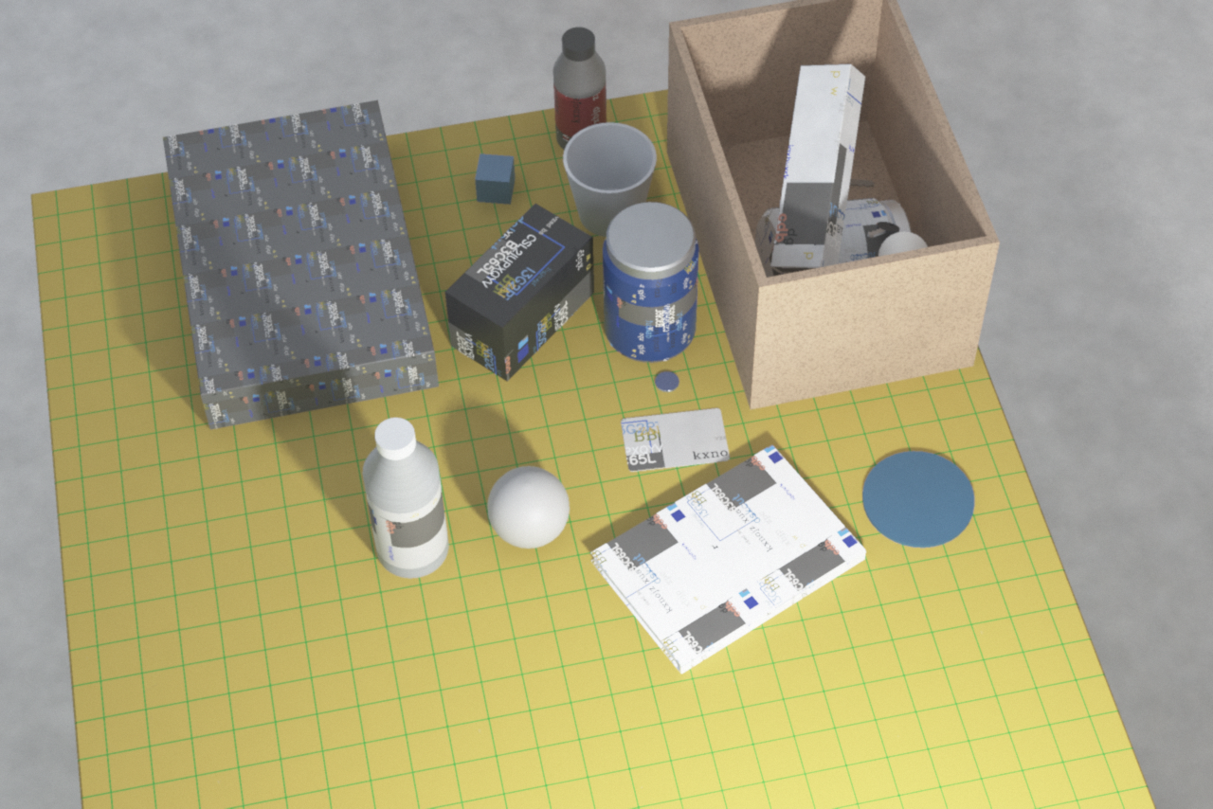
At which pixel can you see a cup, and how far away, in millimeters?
[608,171], 2027 millimeters

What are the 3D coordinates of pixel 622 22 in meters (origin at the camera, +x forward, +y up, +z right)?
(3.132, 0.539, 0.022)

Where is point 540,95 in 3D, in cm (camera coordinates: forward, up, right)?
(305.4, 42.5, -9.1)

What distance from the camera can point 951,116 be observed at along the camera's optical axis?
302.3cm

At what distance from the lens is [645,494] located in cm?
185.4

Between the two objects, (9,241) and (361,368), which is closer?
(361,368)

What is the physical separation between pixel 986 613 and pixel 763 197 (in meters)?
0.464

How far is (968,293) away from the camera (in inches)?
72.23

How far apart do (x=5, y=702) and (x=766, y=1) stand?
4.697 feet

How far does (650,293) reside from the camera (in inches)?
72.60

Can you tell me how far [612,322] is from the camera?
1905 mm

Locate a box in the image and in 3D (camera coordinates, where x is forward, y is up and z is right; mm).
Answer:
[297,265], at (1931, 121, -269)

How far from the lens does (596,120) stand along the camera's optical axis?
203.9 cm

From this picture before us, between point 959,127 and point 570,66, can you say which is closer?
point 570,66

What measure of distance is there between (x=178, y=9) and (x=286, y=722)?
5.486 feet

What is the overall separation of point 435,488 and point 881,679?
38.2cm

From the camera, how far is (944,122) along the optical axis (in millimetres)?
1861

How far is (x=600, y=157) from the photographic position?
2.014 metres

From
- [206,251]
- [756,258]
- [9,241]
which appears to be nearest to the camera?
[756,258]
